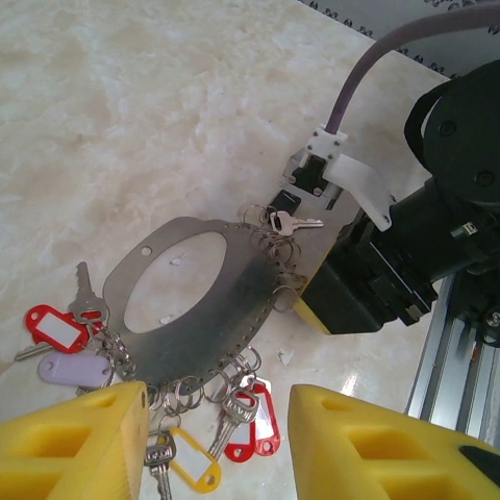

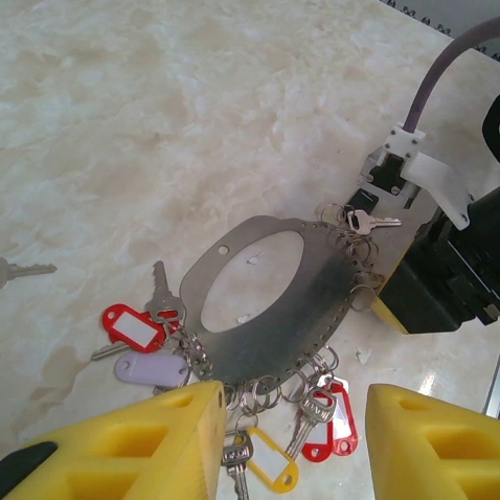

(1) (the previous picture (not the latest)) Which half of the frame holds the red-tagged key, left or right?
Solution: left
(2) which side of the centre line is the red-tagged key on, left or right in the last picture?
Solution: left
